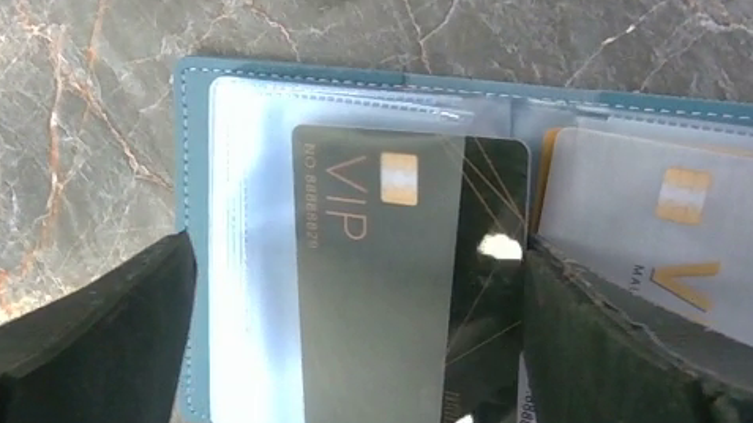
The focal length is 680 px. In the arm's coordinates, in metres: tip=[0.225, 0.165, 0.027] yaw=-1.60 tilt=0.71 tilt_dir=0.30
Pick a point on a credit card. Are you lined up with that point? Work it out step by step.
Credit card: pixel (708, 224)
Going straight down, the gripper lands at: (351, 246)
Offset right in the image ≈ 0.073 m
Offset up in the image ≈ 0.008 m
Image right, in the arm's axes = (cos(yaw), sin(yaw)) = (cos(-1.60), sin(-1.60)) = (-0.029, -1.000)
Image up, in the arm's axes = (-sin(yaw), cos(yaw)) = (1.000, -0.029)
Move = offset right × image right + offset up × image up = 0.073 × (-0.029, -1.000) + 0.008 × (1.000, -0.029) = (0.006, -0.073) m
New position = tip + move = (0.225, 0.165) + (0.006, -0.073) = (0.231, 0.092) m
Distance to move = √(0.006² + (-0.073)²) = 0.073 m
Lined up (within 0.02 m)? 0.073 ≥ 0.02, so no
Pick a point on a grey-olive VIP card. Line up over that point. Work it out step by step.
Grey-olive VIP card: pixel (409, 196)
Going straight down, the gripper lands at: (351, 246)
Offset right in the image ≈ 0.014 m
Offset up in the image ≈ 0.013 m
Image right, in the arm's axes = (cos(yaw), sin(yaw)) = (cos(-1.60), sin(-1.60)) = (-0.029, -1.000)
Image up, in the arm's axes = (-sin(yaw), cos(yaw)) = (1.000, -0.029)
Move = offset right × image right + offset up × image up = 0.014 × (-0.029, -1.000) + 0.013 × (1.000, -0.029) = (0.013, -0.014) m
New position = tip + move = (0.225, 0.165) + (0.013, -0.014) = (0.238, 0.151) m
Distance to move = √(0.013² + (-0.014)²) = 0.019 m
Lined up before the move (within 0.02 m)? 0.019 < 0.02, so yes
